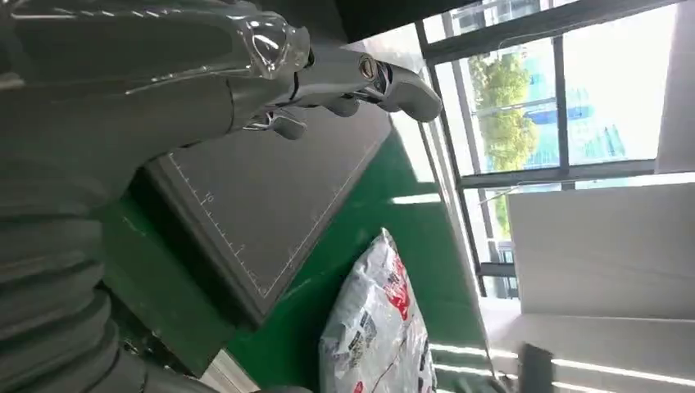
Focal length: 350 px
> What's the camera's distance to the spot at (130, 343)? I need it in cm.
Roughly 24.1 cm from the viewpoint.
